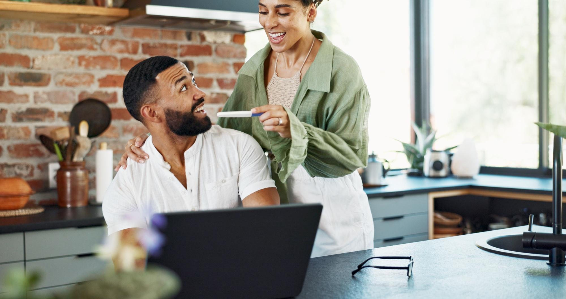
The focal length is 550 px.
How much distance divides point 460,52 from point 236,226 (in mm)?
3566

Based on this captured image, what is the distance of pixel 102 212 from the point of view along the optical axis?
2381 millimetres

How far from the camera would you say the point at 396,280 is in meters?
1.21

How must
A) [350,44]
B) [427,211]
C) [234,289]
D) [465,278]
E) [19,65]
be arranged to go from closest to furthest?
[234,289] → [465,278] → [19,65] → [427,211] → [350,44]

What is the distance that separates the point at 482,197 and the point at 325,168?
2.23 m

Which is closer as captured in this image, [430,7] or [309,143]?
[309,143]

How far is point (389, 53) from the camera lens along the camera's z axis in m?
4.20

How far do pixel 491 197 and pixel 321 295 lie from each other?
2707 mm

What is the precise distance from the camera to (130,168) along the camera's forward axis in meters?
1.62

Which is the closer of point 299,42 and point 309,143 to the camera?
point 309,143

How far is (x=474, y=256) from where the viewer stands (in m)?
1.44

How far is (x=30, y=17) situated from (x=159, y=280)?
2.44 m

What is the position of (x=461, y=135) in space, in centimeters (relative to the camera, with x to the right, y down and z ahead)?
(132, -10, 410)

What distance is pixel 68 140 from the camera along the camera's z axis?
2600 mm

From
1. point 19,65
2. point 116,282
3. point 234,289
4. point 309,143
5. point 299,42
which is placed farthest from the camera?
point 19,65

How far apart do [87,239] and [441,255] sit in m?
1.47

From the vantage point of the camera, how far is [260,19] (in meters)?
1.72

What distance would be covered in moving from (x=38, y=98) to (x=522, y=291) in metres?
2.32

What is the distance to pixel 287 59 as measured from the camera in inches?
73.1

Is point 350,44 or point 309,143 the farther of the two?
point 350,44

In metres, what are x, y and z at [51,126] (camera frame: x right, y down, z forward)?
(-1.12, -0.11, 2.69)

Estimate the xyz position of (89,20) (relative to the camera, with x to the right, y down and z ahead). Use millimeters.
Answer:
(-935, -620, 2674)

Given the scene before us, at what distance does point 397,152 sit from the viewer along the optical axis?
13.2 feet
